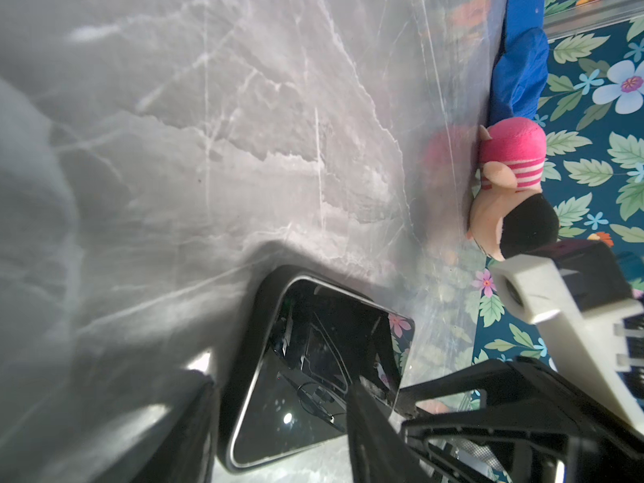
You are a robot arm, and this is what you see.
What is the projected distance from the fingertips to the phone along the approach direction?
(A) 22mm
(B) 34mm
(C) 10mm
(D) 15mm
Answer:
B
